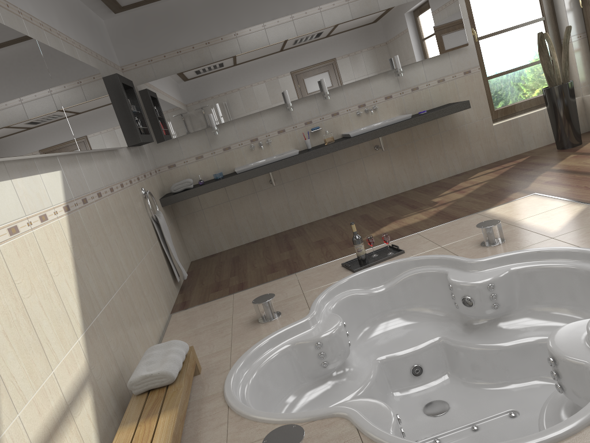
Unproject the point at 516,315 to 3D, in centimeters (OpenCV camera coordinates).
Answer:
(128, 54, 296)

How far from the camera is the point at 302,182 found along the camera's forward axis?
555 centimetres

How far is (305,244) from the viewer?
4732 millimetres

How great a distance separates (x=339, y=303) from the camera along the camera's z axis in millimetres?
3267

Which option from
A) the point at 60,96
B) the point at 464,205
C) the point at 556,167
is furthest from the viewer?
the point at 556,167

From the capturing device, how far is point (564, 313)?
2.83 metres

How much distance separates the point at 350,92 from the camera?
5.45m

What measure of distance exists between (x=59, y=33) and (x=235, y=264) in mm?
2406

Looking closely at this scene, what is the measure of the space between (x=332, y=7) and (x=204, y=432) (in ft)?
14.7

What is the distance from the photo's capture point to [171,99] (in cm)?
519

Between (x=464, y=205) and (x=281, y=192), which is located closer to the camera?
(x=464, y=205)

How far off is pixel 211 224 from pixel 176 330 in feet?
7.00

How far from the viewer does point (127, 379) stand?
261cm

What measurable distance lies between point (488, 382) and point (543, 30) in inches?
177

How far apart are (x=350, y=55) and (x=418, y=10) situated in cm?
84

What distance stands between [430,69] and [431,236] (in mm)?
2469

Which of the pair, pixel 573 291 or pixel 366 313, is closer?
pixel 573 291

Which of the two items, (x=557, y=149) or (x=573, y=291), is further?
(x=557, y=149)

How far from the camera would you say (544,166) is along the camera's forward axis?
4813 millimetres

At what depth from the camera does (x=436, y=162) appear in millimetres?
5668

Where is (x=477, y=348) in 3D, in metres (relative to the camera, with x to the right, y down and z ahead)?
(1.04, 0.72, 2.90)

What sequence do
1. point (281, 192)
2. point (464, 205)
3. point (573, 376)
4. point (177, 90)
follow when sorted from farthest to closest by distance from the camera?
point (281, 192)
point (177, 90)
point (464, 205)
point (573, 376)

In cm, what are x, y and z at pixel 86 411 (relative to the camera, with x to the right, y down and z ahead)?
(-84, 77, 207)
